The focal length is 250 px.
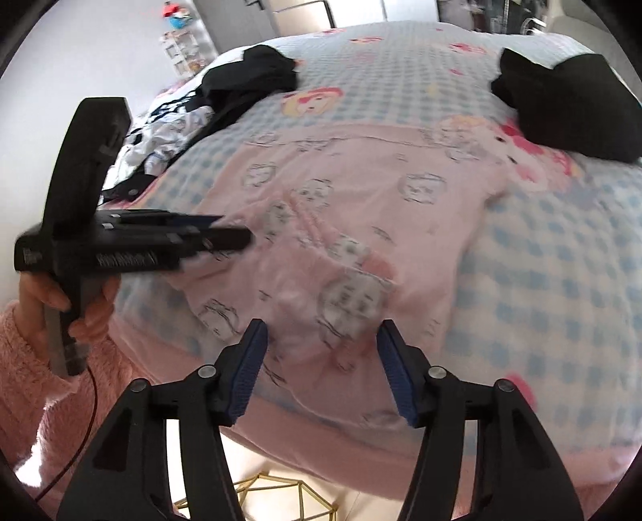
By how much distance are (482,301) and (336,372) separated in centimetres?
9.9

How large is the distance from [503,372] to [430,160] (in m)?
0.192

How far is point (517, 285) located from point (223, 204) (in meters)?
0.260

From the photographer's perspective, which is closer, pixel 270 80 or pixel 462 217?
pixel 462 217

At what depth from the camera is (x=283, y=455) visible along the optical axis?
0.133 metres

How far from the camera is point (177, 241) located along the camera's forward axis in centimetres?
11.8

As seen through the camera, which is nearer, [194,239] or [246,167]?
[194,239]

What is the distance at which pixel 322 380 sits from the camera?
130 mm

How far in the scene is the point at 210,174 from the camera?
278 millimetres

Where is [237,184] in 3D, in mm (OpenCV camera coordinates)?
(-87, -81, 241)

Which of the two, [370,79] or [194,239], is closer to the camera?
[194,239]

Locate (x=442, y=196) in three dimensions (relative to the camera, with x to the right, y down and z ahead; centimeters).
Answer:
(9.7, -5.1, 17.3)

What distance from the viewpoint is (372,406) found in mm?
119

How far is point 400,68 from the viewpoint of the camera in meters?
0.372

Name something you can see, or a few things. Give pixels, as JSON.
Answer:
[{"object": "pink sleeve", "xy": [24, 380]}, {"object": "gold wire basket", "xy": [261, 493]}]

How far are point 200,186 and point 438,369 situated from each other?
0.302 m

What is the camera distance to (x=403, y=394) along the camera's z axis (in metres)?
0.070

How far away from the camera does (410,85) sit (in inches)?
12.52
